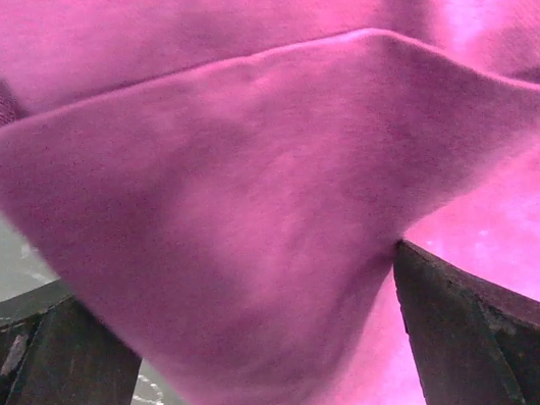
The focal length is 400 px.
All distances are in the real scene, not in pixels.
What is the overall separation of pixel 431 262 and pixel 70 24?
119 millimetres

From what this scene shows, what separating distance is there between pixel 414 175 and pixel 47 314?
0.110 meters

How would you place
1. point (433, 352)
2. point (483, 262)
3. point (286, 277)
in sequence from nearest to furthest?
point (433, 352), point (286, 277), point (483, 262)

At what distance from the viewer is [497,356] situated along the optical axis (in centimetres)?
7.5

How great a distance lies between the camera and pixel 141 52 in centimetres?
11.1

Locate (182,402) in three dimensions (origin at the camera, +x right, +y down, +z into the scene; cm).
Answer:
(-5.2, 12.0, 24.1)

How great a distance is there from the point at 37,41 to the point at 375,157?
10.3 centimetres

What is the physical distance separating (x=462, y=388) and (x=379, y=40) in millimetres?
93

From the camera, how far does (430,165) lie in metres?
0.129

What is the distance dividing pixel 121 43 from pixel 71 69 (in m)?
0.015

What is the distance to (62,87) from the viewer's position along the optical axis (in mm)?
111

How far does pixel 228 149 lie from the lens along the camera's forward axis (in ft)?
0.384

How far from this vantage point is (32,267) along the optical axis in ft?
0.563

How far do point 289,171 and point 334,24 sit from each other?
0.148 feet

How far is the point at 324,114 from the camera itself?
0.397 ft

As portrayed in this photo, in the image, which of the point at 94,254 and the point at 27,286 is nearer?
the point at 94,254

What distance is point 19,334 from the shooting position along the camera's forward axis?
0.229 ft

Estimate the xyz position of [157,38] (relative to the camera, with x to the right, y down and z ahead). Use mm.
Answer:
(-31, -46, 111)

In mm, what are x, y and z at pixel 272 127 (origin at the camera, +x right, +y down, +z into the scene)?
(1, -22, 119)

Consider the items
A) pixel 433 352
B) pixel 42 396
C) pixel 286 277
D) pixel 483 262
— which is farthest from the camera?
pixel 483 262

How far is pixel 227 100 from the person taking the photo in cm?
11.2

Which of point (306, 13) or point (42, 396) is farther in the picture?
point (306, 13)

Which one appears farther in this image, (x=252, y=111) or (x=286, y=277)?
(x=286, y=277)
